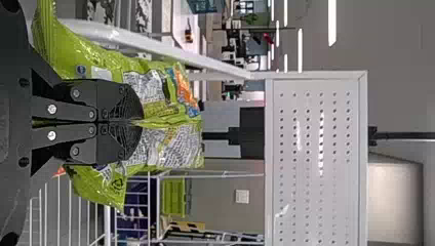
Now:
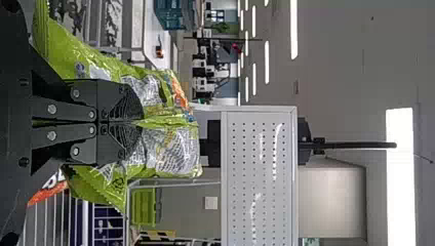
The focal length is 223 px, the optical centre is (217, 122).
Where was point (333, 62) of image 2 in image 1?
[381, 44]
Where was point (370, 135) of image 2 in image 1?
[429, 126]
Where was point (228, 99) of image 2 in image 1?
[257, 93]
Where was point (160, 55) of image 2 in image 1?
[189, 40]
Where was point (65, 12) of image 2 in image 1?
[97, 2]
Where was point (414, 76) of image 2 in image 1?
out of view
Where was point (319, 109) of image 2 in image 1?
hidden
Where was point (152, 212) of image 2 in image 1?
[182, 203]
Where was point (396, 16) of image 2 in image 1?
out of view
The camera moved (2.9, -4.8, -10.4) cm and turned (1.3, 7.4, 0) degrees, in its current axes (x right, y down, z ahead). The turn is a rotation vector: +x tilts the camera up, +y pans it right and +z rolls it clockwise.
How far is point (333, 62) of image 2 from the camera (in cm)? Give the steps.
Match in image 1: (381, 44)
Lens distortion: small
Without the rotation = (381, 44) rotated by (-1.3, -7.4, 0) degrees = (339, 56)
Parallax in x = 339 − 333 = 6 px, too small to triangulate
Estimated depth ≈ 288.3 cm
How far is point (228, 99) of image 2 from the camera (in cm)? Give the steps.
Match in image 1: (257, 93)
Lens distortion: small
Without the rotation = (257, 93) rotated by (-1.3, -7.4, 0) degrees = (228, 99)
Parallax in x = 228 − 228 = 0 px, too small to triangulate
Estimated depth ≈ 808.0 cm
